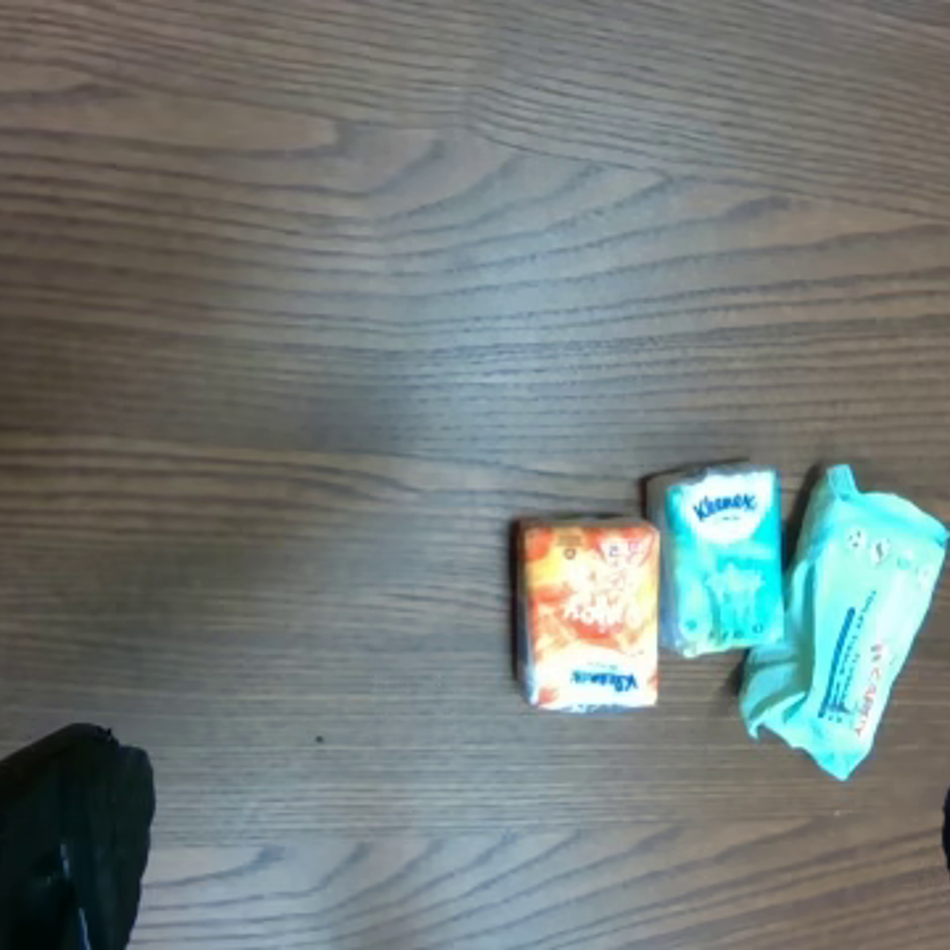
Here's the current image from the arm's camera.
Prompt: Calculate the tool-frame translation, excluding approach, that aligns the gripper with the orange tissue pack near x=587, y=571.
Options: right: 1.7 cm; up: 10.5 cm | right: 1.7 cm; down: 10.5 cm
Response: right: 1.7 cm; down: 10.5 cm

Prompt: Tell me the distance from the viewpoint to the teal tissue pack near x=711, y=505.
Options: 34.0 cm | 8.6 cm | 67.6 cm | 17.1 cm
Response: 34.0 cm

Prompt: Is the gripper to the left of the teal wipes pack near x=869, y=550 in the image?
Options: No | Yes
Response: Yes

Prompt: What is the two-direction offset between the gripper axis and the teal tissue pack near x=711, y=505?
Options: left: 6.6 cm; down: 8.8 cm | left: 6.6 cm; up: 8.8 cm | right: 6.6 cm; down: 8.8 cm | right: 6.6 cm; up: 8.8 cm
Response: right: 6.6 cm; down: 8.8 cm

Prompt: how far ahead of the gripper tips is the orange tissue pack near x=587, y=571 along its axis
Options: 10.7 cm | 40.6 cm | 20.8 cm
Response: 20.8 cm

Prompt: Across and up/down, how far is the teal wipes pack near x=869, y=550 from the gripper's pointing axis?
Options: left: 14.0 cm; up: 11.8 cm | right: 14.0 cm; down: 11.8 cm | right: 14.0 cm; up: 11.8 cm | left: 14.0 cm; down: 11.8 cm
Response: right: 14.0 cm; down: 11.8 cm

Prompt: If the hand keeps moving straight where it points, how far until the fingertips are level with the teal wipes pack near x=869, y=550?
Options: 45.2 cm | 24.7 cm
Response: 24.7 cm

